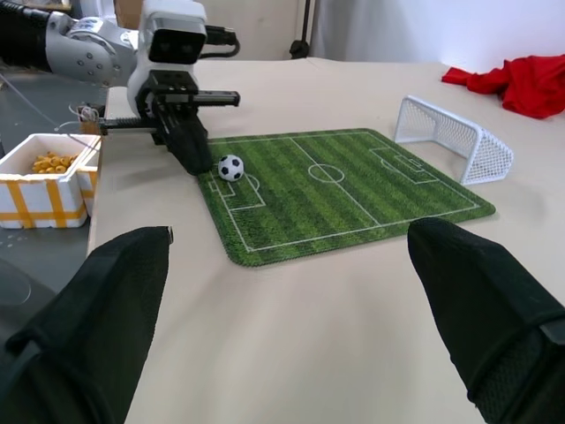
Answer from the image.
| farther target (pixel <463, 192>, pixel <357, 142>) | pixel <357, 142> |
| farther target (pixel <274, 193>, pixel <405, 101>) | pixel <405, 101> |
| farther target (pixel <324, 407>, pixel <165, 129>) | pixel <165, 129> |
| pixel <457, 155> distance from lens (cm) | 39.7 |
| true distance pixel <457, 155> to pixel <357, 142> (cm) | 11.5 |
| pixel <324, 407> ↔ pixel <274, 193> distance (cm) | 17.7 |
